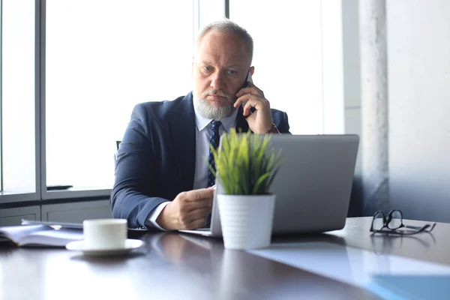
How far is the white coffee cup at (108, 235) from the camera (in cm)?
128.2
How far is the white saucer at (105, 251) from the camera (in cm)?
127.2
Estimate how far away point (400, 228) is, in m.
1.69
